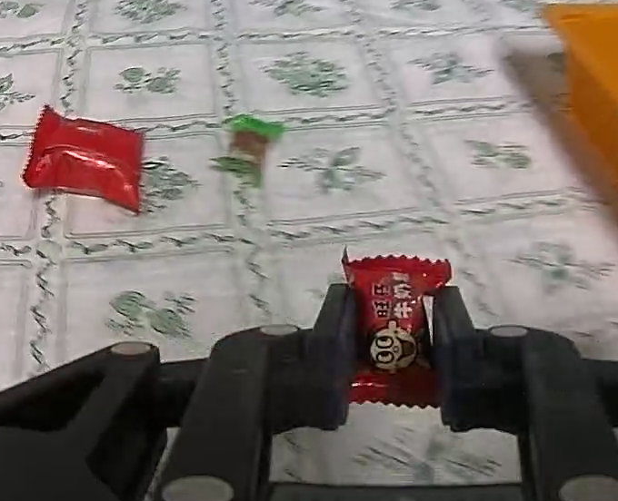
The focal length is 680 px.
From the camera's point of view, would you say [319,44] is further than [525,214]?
Yes

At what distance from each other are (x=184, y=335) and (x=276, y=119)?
0.157 m

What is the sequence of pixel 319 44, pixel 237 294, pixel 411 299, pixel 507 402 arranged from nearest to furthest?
pixel 507 402 < pixel 411 299 < pixel 237 294 < pixel 319 44

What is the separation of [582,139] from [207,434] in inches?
15.10

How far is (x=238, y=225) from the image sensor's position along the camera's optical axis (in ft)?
1.109

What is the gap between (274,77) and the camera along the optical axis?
1.374 feet

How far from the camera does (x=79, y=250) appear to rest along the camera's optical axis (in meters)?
0.320

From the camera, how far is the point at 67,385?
0.093 metres

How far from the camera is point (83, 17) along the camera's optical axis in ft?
1.456

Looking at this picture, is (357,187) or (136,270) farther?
(357,187)

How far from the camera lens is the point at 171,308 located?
11.89 inches

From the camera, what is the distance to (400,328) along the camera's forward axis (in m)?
0.140

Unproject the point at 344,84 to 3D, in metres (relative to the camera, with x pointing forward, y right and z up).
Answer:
(0.420, 0.022, 0.104)

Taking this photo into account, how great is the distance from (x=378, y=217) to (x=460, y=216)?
0.044m

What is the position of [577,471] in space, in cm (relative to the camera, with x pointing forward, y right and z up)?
(6.6, 2.8, -2.5)

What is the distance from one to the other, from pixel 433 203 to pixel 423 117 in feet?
0.245

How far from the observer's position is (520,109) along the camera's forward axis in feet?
1.369
